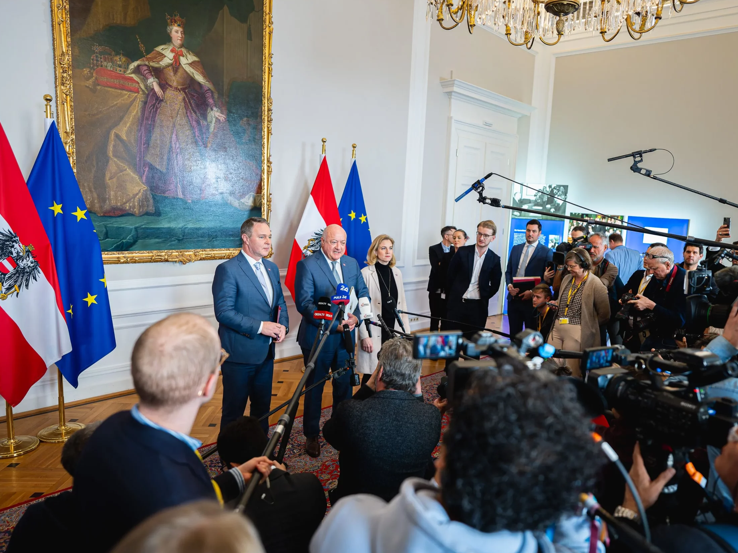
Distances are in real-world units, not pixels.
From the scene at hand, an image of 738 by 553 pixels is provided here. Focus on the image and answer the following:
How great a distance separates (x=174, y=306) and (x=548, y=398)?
4.11 m

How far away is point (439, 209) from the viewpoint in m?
6.86

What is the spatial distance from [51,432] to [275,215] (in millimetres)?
2635

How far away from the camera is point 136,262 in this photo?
4.11 metres

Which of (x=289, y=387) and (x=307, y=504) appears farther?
(x=289, y=387)

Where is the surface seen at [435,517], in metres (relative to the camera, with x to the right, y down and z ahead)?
(0.11, 0.38, 0.76)

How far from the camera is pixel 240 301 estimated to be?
298 cm

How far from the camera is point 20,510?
2521mm

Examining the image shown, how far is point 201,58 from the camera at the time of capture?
427 centimetres

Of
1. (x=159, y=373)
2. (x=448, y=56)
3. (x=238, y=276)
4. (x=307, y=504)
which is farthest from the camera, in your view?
(x=448, y=56)

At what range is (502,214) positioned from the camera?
26.0 feet

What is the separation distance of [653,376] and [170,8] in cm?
439

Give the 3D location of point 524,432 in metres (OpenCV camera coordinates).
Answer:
(0.24, 0.25, 0.76)

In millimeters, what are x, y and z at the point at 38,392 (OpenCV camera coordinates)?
(-2443, 863, 3741)

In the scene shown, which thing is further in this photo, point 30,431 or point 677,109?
point 677,109

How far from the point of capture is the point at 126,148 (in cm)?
394

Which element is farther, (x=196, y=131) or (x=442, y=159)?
(x=442, y=159)

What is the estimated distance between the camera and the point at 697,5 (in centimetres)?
659

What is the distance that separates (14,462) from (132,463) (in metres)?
2.70

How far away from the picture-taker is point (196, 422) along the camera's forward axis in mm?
3635

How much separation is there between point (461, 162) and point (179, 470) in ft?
21.4

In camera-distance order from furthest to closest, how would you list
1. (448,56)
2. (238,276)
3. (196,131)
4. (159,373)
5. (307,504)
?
(448,56), (196,131), (238,276), (307,504), (159,373)

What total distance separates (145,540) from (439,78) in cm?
669
